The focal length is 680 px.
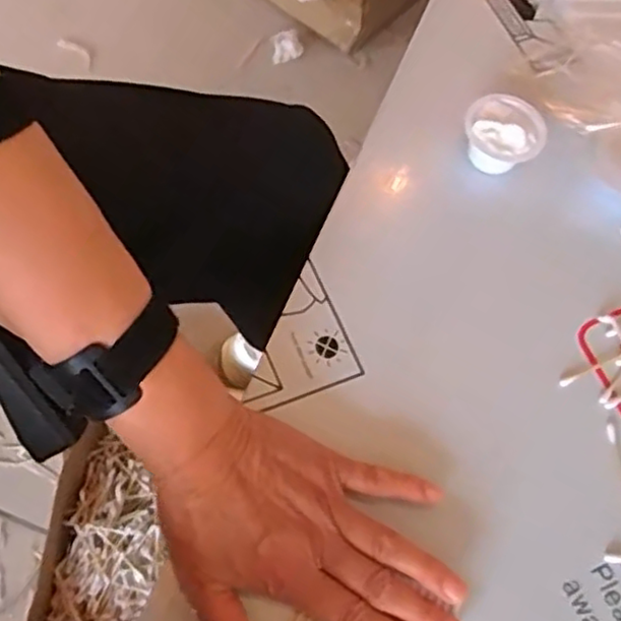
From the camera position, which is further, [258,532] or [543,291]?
[543,291]

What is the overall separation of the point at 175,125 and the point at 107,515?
478 mm

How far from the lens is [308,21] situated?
1.119m

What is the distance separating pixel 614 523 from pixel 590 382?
3.26 inches

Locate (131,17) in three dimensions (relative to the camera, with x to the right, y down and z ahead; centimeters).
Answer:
(-43.8, -71.6, 165.6)

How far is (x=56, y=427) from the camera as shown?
1.091ft

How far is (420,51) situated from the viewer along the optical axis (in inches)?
20.36

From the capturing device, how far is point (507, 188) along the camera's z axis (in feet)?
1.527

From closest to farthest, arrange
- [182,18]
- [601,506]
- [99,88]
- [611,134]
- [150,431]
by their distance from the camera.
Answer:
[150,431]
[601,506]
[99,88]
[611,134]
[182,18]

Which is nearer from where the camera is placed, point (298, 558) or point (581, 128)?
point (298, 558)

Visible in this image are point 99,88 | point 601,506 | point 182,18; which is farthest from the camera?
point 182,18

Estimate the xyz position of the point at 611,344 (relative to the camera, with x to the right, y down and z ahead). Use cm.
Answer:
(18.8, 2.1, 42.4)

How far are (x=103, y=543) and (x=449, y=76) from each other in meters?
0.579

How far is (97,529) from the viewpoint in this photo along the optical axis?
729mm

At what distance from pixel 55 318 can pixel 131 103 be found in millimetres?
195

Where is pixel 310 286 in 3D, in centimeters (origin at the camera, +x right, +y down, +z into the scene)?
(0.0, -1.5, 42.2)

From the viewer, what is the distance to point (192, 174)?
0.452 metres

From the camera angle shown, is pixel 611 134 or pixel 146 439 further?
pixel 611 134

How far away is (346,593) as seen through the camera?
334 millimetres

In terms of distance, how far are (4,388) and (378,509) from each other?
203mm

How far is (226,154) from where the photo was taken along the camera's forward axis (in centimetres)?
44.7

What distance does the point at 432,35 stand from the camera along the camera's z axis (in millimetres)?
523

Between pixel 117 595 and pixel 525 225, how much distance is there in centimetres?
55.9
